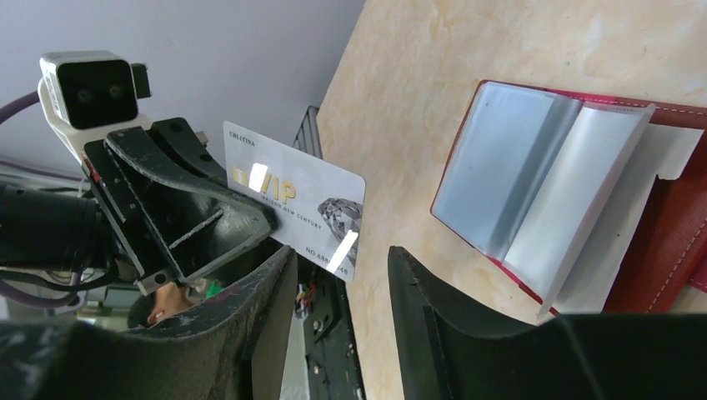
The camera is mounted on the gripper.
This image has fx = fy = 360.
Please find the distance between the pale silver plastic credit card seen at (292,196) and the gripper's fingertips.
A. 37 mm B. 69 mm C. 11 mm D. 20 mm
A
